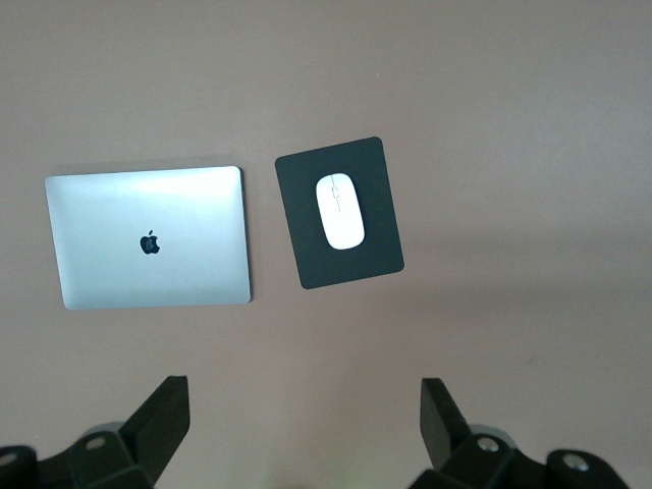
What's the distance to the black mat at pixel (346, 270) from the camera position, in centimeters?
62.0 cm

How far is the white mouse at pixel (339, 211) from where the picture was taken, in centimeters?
58.8 cm

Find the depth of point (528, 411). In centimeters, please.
64.9 cm

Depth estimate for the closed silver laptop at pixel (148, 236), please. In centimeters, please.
61.0 cm

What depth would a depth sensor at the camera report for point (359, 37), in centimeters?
56.9 cm

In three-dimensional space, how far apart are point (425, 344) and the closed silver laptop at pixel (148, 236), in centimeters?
46.9 cm

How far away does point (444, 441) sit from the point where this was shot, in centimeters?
11.9 cm

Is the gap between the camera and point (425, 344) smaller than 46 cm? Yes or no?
no

